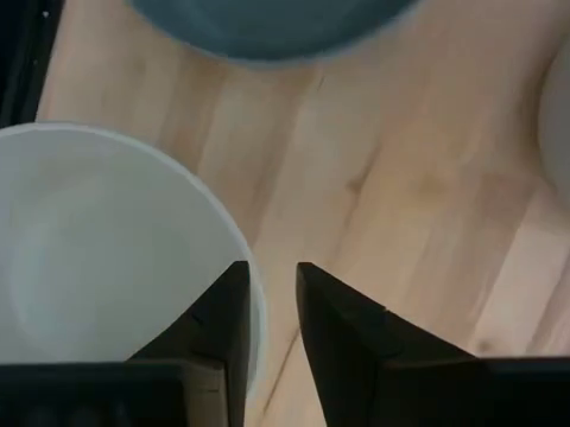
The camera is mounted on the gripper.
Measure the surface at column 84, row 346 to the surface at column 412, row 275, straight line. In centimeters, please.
19.6 centimeters
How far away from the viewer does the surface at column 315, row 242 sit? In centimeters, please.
21.9 centimeters
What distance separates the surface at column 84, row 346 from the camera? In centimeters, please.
22.0 centimeters
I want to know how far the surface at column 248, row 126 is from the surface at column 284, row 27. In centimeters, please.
5.4 centimeters
